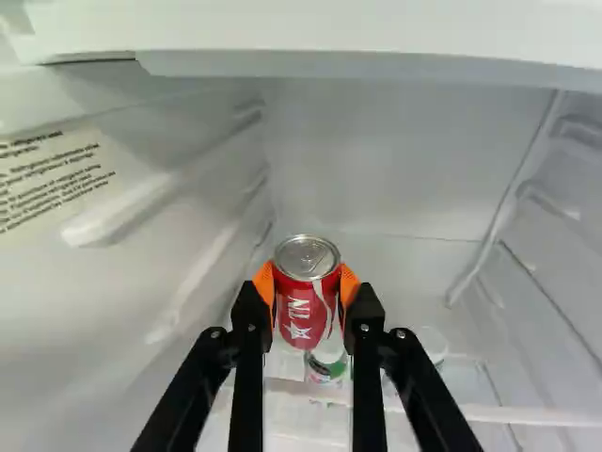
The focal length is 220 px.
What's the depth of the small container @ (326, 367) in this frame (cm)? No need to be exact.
23 cm.
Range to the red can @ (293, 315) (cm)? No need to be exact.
20 cm.
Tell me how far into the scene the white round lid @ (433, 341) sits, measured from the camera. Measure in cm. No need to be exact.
26 cm.
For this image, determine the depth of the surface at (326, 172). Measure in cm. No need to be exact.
41 cm.
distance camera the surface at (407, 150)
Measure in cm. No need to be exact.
36 cm.
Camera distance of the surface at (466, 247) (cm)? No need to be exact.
41 cm.
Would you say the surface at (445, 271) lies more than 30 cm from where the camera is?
Yes.
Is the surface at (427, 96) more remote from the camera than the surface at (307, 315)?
Yes.
